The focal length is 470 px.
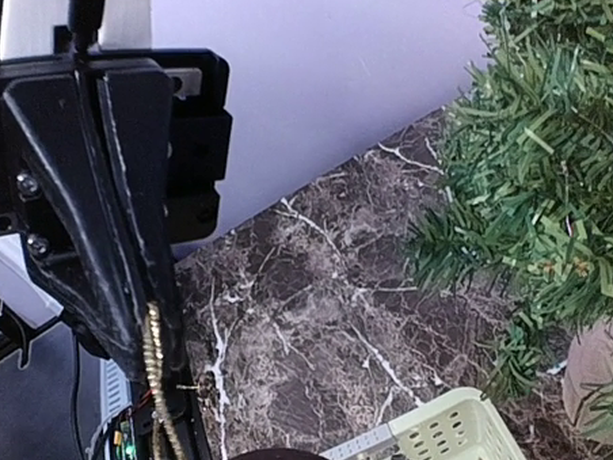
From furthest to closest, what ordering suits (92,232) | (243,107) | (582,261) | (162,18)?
1. (243,107)
2. (162,18)
3. (582,261)
4. (92,232)

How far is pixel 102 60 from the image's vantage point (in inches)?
4.86

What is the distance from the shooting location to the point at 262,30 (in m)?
0.574

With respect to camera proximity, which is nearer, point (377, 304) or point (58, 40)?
point (58, 40)

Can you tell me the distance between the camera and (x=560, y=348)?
347 mm

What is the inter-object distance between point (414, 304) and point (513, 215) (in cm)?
29.0

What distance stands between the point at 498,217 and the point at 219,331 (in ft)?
1.347

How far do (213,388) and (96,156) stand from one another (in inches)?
16.15

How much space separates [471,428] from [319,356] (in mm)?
182

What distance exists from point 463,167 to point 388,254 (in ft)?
0.943

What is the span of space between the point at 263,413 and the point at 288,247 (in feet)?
0.726

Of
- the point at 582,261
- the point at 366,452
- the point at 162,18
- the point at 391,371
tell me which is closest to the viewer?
the point at 582,261

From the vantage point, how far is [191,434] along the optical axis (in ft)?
1.405

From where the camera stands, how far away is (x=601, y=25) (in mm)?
117

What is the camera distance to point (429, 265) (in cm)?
21.4

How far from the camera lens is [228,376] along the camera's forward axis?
0.466 meters

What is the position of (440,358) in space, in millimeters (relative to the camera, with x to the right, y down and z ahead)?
(119, 113, 390)

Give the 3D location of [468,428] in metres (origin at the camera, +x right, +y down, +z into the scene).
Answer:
(0.117, 0.139, 0.296)

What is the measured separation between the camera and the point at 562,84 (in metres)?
0.132

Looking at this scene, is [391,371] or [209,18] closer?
[391,371]

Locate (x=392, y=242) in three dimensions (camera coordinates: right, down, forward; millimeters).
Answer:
(96, 13, 515)

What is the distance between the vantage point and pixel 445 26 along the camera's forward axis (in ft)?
2.185

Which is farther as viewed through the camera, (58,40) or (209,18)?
(209,18)
